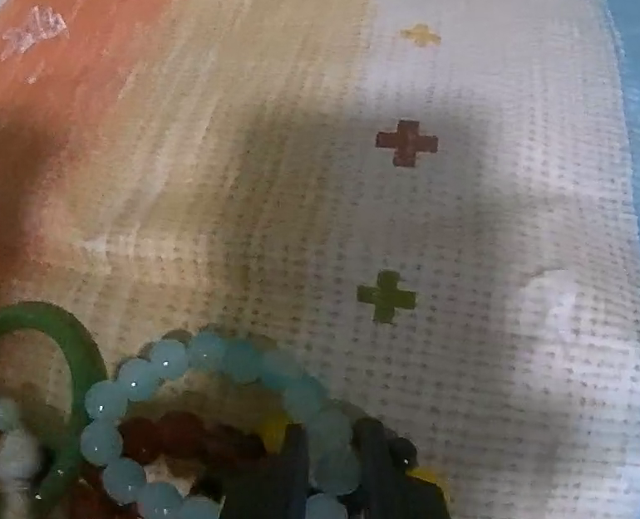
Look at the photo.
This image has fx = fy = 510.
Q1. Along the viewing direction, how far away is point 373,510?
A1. 8.3 cm

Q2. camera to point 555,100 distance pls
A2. 17.0 cm

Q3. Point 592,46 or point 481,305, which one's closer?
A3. Point 481,305

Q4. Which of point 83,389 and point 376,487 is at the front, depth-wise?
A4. Point 376,487

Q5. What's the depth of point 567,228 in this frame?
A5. 14.6 cm

